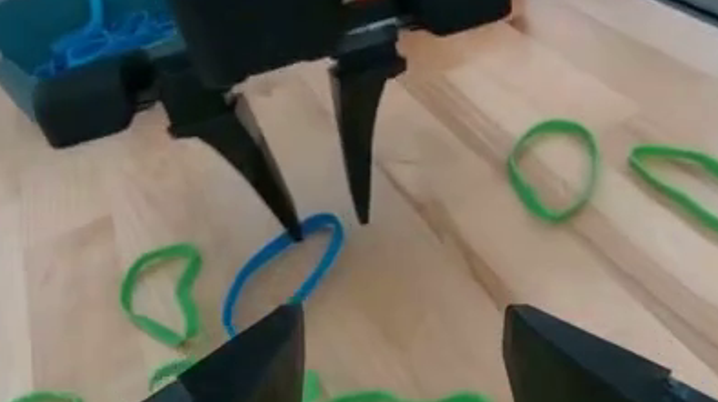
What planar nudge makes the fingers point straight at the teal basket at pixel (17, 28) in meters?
left: 0.257 m, then up: 0.053 m
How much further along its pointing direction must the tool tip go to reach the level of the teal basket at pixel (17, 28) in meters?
roughly 0.353 m
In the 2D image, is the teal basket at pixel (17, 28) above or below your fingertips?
above
